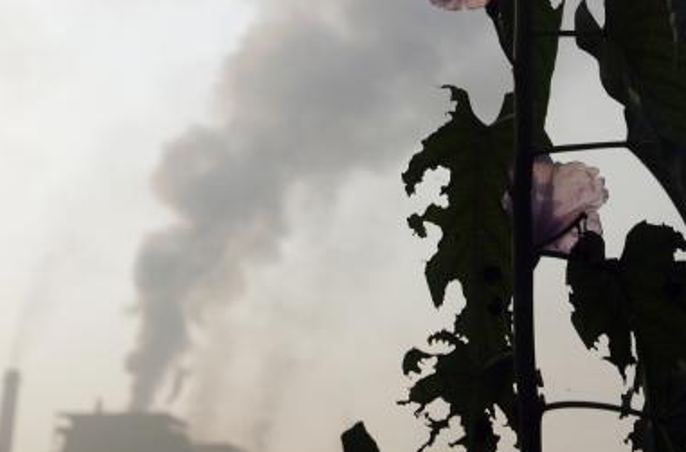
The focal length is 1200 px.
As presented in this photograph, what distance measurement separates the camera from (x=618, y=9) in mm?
2216

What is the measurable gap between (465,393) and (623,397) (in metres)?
0.31

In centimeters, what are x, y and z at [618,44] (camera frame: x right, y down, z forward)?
(50, -33, 218)

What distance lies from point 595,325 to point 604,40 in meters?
0.52

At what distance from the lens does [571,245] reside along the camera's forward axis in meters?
2.32

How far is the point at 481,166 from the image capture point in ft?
7.96

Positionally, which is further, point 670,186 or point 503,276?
point 503,276

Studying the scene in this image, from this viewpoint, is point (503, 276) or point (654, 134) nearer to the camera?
point (654, 134)

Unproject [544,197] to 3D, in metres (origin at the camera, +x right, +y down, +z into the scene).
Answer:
(0.38, -0.06, 2.30)

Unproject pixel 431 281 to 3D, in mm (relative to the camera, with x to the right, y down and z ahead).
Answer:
(179, 113, 2451)

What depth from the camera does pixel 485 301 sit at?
7.95 ft

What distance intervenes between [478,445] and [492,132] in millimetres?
620

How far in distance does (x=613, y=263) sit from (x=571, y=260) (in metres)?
0.08

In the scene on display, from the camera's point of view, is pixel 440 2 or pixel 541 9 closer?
pixel 440 2

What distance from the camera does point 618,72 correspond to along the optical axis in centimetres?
218

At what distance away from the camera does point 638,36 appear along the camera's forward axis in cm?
217

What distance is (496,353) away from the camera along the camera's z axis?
7.89 feet

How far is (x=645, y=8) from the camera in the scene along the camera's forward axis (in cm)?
221

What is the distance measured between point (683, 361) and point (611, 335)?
0.47 ft

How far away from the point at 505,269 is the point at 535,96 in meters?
0.36

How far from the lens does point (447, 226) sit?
244cm
